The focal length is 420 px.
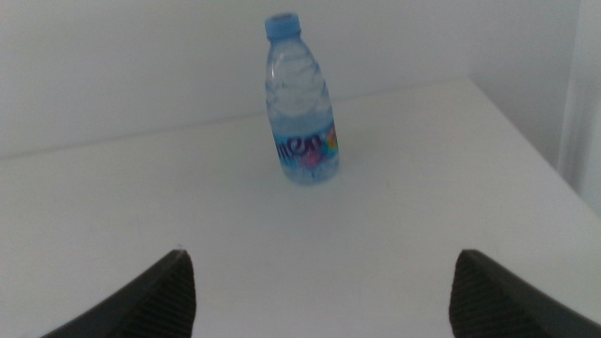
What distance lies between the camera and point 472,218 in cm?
37.4

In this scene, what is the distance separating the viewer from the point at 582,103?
0.62 m

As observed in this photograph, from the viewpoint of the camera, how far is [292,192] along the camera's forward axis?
45.8 cm

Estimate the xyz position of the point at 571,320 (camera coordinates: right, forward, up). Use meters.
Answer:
(0.050, 0.079, -0.028)

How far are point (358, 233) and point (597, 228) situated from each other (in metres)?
0.19

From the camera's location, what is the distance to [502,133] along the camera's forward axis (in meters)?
0.49

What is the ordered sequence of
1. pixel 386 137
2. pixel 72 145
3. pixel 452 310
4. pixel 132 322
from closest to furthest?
pixel 132 322, pixel 452 310, pixel 386 137, pixel 72 145

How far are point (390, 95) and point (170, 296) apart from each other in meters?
0.57

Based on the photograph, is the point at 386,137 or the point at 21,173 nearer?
the point at 386,137

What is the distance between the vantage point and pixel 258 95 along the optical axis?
0.65 metres

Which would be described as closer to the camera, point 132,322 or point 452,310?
point 132,322

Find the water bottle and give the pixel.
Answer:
[300,101]

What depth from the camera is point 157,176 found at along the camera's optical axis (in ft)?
1.76

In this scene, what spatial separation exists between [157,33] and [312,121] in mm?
304

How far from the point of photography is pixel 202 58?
0.61 meters

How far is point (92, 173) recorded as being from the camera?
57.8 cm

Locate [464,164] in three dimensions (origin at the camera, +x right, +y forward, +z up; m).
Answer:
(0.172, 0.448, 0.004)

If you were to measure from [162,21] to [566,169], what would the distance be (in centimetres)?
66.4
